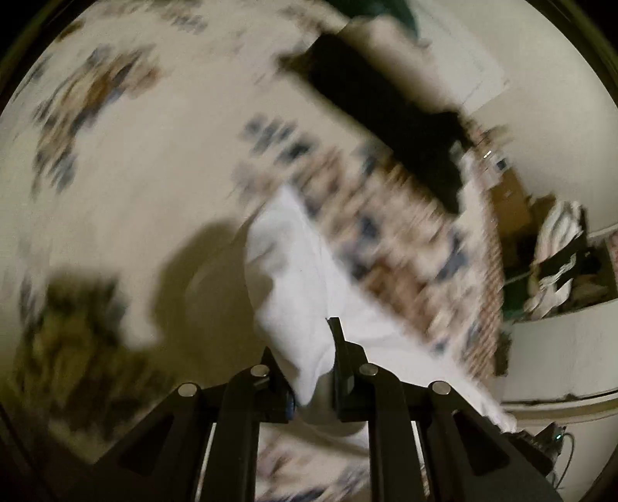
[request] which of the point @ x=386, y=116 and the patterned bedspread @ x=128, y=185 does the camera see from farther away
[reply] The point @ x=386, y=116.
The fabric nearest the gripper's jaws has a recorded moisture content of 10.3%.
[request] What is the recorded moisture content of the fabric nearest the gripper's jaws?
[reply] 10.3%.
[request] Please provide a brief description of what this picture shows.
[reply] A black two-jawed gripper is positioned at a piece of white fabric above a pale surface with a floral pattern, with other items visible in the background.
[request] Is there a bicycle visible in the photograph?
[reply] No, there is no bicycle visible in the photograph.
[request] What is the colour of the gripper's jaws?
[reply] Black.
